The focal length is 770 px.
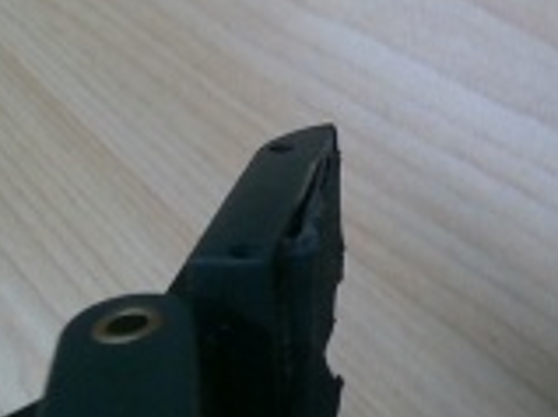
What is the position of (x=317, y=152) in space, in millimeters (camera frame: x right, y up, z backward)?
(5, 7, -96)

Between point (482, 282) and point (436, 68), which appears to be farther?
point (436, 68)

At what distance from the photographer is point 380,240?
0.150 m

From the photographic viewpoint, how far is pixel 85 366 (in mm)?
68

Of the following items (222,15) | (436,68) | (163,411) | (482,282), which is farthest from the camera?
(222,15)

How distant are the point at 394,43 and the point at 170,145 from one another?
54mm

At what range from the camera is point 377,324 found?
0.143 meters

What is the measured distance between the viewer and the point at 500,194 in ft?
0.476

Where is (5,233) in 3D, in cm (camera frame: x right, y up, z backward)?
(-5.6, -0.4, -17.9)

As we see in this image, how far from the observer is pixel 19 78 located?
197mm

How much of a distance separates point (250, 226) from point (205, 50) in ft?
0.368

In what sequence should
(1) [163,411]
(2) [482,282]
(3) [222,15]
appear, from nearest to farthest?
(1) [163,411]
(2) [482,282]
(3) [222,15]

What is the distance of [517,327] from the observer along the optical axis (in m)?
0.134

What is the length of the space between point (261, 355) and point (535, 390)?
0.241ft

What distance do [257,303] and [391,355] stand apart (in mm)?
73

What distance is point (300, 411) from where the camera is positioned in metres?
0.078

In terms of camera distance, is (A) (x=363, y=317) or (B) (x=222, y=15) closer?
(A) (x=363, y=317)

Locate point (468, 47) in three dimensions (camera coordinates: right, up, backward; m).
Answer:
(0.041, 0.035, -0.161)

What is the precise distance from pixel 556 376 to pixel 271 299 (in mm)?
77

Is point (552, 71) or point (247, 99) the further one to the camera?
point (247, 99)

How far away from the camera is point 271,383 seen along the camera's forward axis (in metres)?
0.075

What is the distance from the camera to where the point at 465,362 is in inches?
5.32

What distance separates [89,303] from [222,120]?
4.6cm
